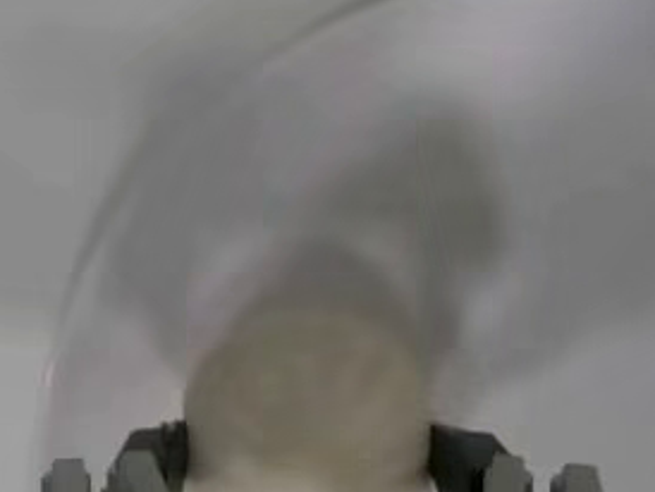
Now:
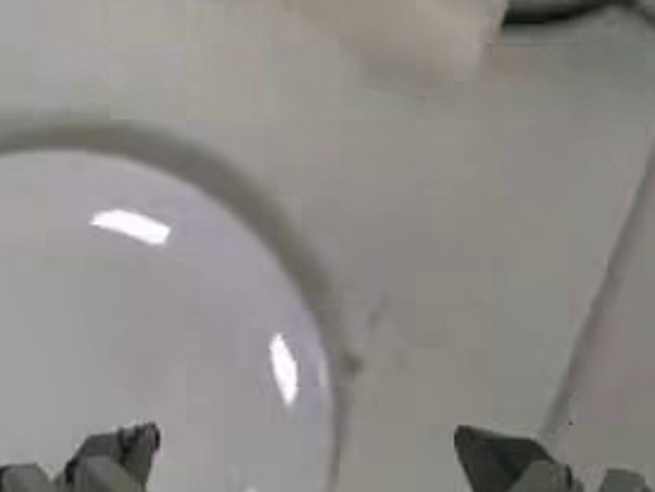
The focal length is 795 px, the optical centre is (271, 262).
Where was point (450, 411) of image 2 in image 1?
out of view
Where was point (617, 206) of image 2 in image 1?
out of view
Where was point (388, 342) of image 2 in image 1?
out of view
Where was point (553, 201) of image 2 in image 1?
out of view
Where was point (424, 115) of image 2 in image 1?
out of view
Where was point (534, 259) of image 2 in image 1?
out of view
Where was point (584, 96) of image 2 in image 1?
out of view
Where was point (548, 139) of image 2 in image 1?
out of view
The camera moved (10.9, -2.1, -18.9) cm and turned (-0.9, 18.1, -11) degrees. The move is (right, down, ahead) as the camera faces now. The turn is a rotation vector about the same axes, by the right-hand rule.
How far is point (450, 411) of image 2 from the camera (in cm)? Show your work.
In image 1: out of view, so can't triangulate
Estimated depth ≈ 51.1 cm
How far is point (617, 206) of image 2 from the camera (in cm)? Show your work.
In image 1: out of view, so can't triangulate
Estimated depth ≈ 53.7 cm
